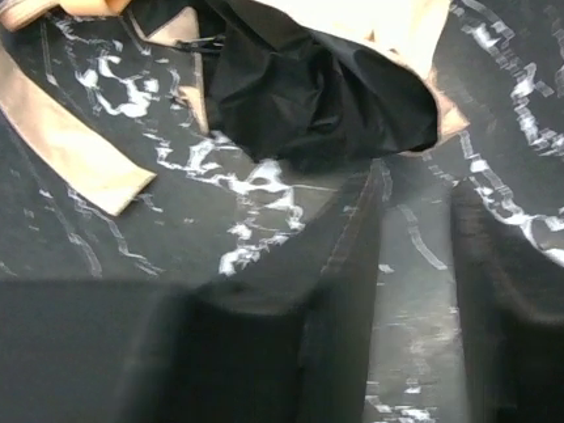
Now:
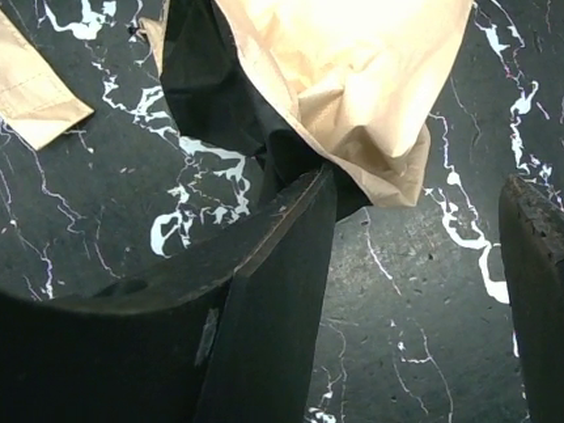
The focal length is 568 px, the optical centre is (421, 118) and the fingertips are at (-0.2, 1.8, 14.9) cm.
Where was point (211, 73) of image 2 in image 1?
[253, 71]
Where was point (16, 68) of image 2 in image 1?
[85, 151]
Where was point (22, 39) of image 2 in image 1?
[86, 128]
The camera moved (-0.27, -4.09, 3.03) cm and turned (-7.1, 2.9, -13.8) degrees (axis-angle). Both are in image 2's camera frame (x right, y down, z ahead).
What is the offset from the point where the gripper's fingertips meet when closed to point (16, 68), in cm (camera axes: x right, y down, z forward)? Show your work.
Match in image 1: (85, 151)
Lens distortion: small
With the camera's turn undone = (85, 151) rotated by (7.1, -2.9, 13.8) degrees = (52, -7)
Disparity in y = -7 - 68 = -75 px
Pixels from centre = -7 - 118 = -125 px
Depth = (focal length × move down - pixels from centre × move ahead) / disparity = (568 × (-4.09) - (-125) × 3.03) / (-75) = (-2323.12 - (-378.75)) / (-75) = -1944.37 / (-75) = 25.9 cm
Right of the camera ≈ -18.8 cm
Down from the camera ≈ -2.3 cm
From the fingertips = (right, down, depth) - fingertips = (-18.8, -2.3, 25.9) - (-0.2, 1.8, 14.9) = (-18.6, -4.1, 11.0) cm
Between the fingers? no
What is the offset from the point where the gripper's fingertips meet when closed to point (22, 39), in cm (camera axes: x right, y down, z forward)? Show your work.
Match in image 1: (86, 128)
Lens distortion: small
With the camera's turn undone = (86, 128) rotated by (7.1, -2.9, 13.8) degrees = (57, -31)
Disparity in y = -31 - 39 = -70 px
Pixels from centre = -31 - 118 = -149 px
Depth = (focal length × move down - pixels from centre × move ahead) / disparity = (568 × (-4.09) - (-149) × 3.03) / (-70) = (-2323.12 - (-451.47)) / (-70) = -1871.65 / (-70) = 26.7 cm
Right of the camera ≈ -19.0 cm
Down from the camera ≈ -3.7 cm
From the fingertips = (right, down, depth) - fingertips = (-19.0, -3.7, 26.7) - (-0.2, 1.8, 14.9) = (-18.8, -5.5, 11.8) cm
Between the fingers? no
